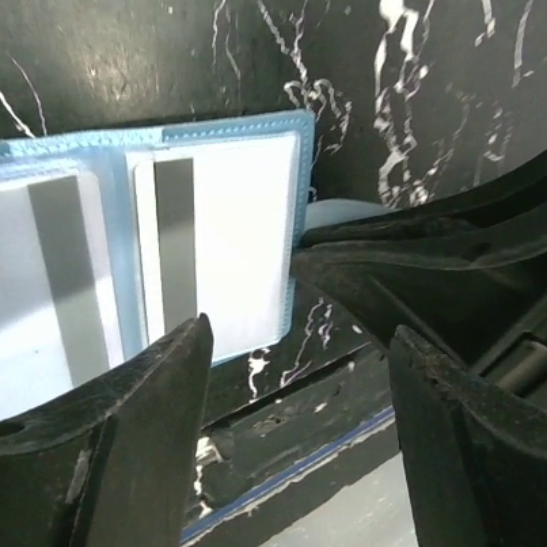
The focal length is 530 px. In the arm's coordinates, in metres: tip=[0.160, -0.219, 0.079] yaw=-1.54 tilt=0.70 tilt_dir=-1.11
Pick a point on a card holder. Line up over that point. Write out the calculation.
Card holder: pixel (40, 258)
Going straight down, the gripper lands at: (204, 247)
Gap right in the picture: about -0.051 m
Gap up in the picture: about 0.015 m (as if seen from straight overhead; perspective puts the point's pixel below the landing spot)
Picture right, in the arm's axes = (cos(yaw), sin(yaw)) = (cos(-1.54), sin(-1.54)) = (0.031, -1.000)
Picture up, in the arm's axes = (-sin(yaw), cos(yaw)) = (1.000, 0.031)
Move = gap right * picture right + gap up * picture up = -0.051 * (0.031, -1.000) + 0.015 * (1.000, 0.031) = (0.013, 0.051) m
Goal = tip + move = (0.160, -0.219) + (0.013, 0.051) = (0.173, -0.168) m
Length of the move = sqrt(0.013^2 + 0.051^2) = 0.053 m
Lined up already (within 0.02 m)? 0.053 >= 0.02, so no
